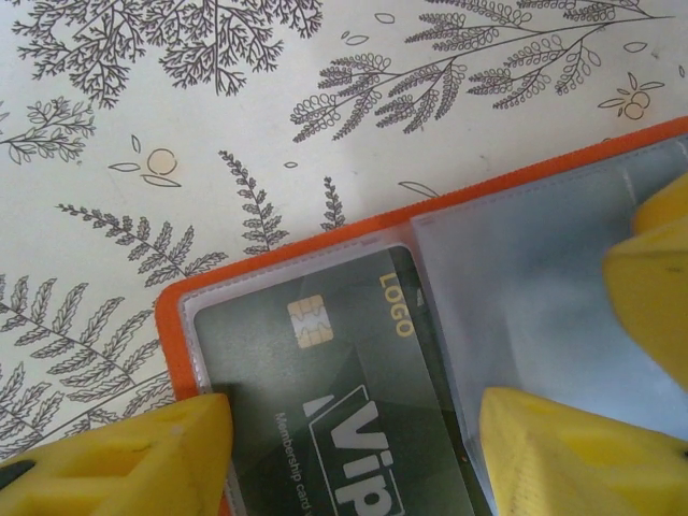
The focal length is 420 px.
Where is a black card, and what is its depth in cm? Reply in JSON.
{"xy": [324, 359], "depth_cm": 9.8}
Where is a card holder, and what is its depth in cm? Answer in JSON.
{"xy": [507, 249], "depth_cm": 9.7}
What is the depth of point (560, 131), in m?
0.113
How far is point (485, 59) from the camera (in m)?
0.115
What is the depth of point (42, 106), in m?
0.110
